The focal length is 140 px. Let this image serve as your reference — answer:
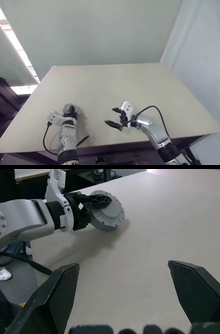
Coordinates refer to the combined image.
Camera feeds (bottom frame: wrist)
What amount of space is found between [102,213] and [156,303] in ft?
0.638

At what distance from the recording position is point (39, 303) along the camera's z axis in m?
0.057

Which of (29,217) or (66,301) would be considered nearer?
(66,301)

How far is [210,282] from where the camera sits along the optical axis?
0.065 meters

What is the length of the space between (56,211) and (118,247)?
134 mm

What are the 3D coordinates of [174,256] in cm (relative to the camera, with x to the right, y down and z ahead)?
(12.1, 1.0, 24.9)

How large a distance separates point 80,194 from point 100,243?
4.21 inches

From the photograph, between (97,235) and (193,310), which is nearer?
(193,310)

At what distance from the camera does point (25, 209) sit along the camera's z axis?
0.187 meters

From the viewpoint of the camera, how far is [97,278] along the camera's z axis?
0.761 feet

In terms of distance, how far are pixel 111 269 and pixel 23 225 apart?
0.151 meters

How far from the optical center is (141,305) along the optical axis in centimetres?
18.6

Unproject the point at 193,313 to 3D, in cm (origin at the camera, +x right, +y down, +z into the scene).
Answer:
(4.6, 3.4, 7.3)

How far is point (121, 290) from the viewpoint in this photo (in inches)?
8.21

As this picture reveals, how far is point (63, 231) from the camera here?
24.4cm

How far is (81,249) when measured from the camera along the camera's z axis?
0.946 ft

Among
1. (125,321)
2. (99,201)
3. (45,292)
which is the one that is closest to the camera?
(45,292)
